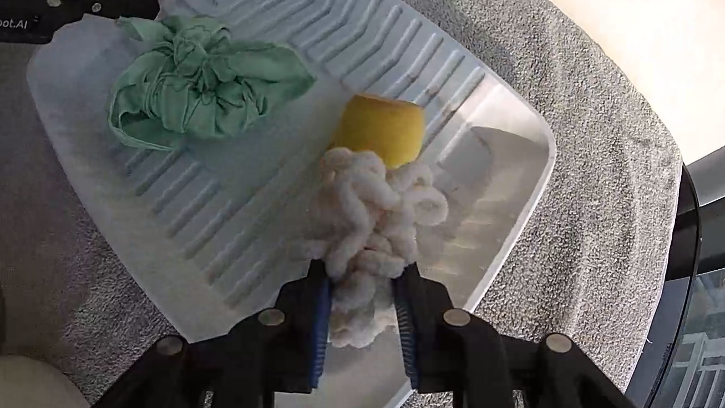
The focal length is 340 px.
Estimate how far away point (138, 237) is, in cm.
12.5
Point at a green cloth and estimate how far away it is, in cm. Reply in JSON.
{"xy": [199, 82], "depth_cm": 13.7}
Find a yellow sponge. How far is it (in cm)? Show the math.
Pixel: (383, 130)
Edge pixels: (342, 115), (422, 143)
Size in the image = sqrt((422 - 342)^2 + (143 - 115)^2) = 85 px
Physical size: about 3.8 cm
Distance = focal length * physical size / size in the image = 340 * 3.8 / 85 = 15.2 cm
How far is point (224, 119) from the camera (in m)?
0.140
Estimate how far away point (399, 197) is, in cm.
10.4
